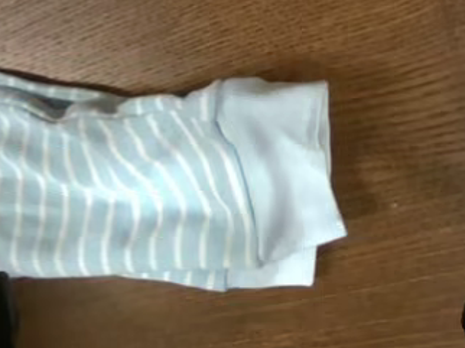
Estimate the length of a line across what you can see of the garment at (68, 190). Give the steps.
Real size ≈ 8.3 cm
Opposite edges: (67, 276), (70, 87)
Apparent size = sqrt((70 - 67)^2 + (276 - 87)^2) = 189 px
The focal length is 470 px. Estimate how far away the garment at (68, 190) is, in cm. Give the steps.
Distance from the camera = focal length * real size / apparent size = 470 * 8.3 / 189 = 20.6 cm
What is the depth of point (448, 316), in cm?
18.6
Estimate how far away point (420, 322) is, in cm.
18.8
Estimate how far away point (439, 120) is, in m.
0.17
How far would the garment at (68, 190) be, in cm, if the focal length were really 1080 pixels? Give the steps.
Distance from the camera = focal length * real size / apparent size = 1080 * 8.3 / 189 = 47.4 cm
